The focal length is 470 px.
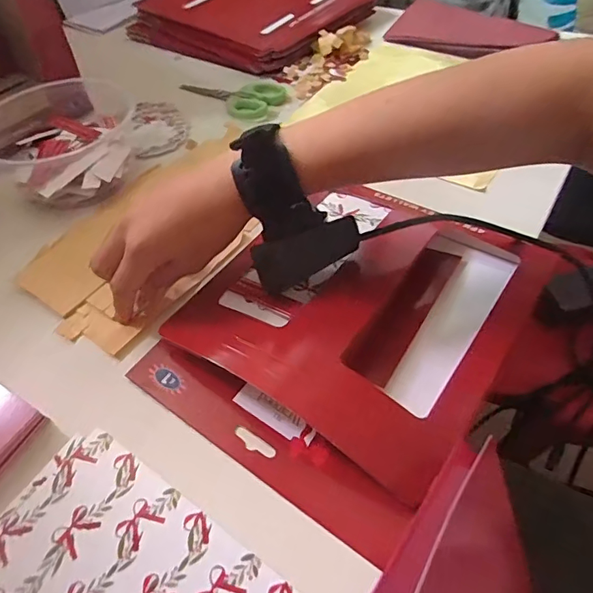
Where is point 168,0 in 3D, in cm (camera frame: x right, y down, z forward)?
(-17.4, -40.1, 63.4)

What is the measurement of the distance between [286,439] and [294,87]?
413 mm

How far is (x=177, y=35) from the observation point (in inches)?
24.05

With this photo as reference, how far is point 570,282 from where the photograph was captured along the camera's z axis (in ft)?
1.990

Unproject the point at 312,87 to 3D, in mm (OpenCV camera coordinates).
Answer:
(18, -231, 518)

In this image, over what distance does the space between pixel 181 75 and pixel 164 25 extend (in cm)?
9.5

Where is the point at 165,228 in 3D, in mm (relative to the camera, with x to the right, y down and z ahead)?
(-79, -41, 283)

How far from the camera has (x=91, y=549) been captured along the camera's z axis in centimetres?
22.7

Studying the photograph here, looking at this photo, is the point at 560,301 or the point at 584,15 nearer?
the point at 560,301

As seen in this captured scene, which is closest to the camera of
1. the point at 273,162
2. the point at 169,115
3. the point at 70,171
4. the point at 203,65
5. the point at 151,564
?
the point at 151,564

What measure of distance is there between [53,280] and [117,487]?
188mm

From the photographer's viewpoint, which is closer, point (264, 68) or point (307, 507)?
point (307, 507)

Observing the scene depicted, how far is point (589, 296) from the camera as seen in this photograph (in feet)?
1.967

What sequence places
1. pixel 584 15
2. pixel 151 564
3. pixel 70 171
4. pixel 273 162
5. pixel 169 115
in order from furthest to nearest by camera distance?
pixel 584 15
pixel 169 115
pixel 70 171
pixel 273 162
pixel 151 564

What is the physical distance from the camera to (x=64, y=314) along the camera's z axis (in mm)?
346

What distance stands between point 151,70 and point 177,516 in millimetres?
564

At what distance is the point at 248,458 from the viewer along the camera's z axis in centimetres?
26.9

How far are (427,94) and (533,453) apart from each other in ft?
1.571

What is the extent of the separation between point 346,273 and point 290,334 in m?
0.068

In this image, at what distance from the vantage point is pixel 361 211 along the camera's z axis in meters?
0.372

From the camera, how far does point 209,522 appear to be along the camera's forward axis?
23.0 centimetres

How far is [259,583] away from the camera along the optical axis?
210 millimetres

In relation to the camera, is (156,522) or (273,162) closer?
(156,522)
